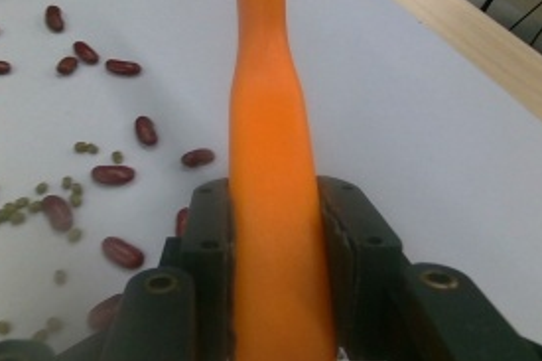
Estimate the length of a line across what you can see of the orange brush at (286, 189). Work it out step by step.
Actual span ≈ 1.9 cm
Endpoints: (229, 189), (318, 189)
Span in pixels = 318 - 229 = 89 px
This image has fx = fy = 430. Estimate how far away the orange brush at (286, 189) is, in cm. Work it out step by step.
Depth = focal length × actual span / span in pixels = 430 × 1.9 / 89 = 9.2 cm
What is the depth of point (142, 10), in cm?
24.0
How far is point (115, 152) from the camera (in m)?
0.181
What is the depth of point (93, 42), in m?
0.220
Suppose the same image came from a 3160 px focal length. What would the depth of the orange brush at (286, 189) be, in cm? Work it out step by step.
Depth = focal length × actual span / span in pixels = 3160 × 1.9 / 89 = 67.5 cm
